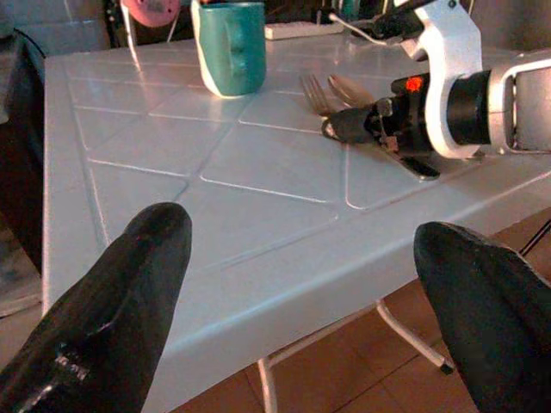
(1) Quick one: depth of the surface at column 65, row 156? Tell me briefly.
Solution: Looks like 0.292 m.
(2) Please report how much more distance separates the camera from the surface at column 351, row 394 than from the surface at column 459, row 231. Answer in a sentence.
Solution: I'd say 0.719 m.
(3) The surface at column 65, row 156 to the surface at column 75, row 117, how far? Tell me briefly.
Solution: About 0.104 m, straight-line.
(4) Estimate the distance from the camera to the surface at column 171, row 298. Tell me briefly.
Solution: Approximately 0.086 m.
